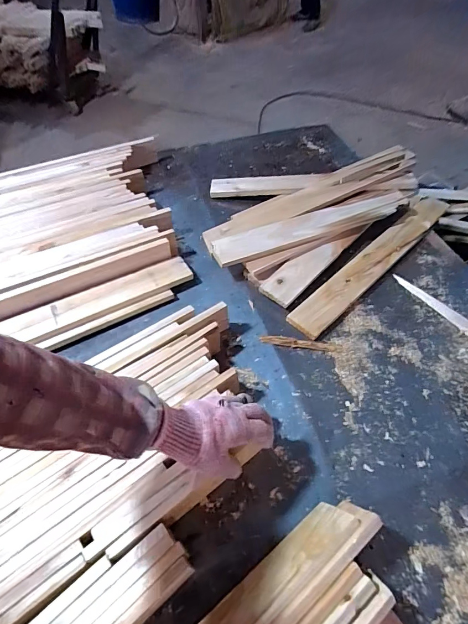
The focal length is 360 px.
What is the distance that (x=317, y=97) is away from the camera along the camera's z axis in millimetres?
2395

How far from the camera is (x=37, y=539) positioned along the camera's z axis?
42.9cm

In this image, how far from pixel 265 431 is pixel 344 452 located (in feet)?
0.536

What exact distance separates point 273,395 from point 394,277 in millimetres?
374

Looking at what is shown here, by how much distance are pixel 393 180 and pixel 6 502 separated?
37.40 inches

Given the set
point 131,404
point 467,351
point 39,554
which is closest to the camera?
point 131,404

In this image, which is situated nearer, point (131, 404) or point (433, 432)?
point (131, 404)

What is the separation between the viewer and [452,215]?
1.166m

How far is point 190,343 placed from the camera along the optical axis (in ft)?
1.953

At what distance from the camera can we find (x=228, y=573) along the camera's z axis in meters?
0.459

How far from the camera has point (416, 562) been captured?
0.472 m

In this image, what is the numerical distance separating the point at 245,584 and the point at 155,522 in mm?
130

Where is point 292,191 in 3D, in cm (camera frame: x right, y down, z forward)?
(14.0, -28.8, 86.7)

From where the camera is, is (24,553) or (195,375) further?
(195,375)

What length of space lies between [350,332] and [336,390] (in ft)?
0.419

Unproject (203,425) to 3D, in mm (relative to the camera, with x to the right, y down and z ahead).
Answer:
(-36, 132, 425)

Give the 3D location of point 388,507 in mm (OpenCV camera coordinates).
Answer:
(216, 272, 508)

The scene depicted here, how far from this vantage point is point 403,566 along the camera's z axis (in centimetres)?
46.8

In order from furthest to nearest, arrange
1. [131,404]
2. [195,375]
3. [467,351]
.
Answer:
[467,351]
[195,375]
[131,404]

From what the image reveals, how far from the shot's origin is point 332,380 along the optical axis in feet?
2.060

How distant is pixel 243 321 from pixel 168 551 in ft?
1.292

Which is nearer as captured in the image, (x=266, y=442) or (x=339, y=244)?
(x=266, y=442)

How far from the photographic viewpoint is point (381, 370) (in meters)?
0.640
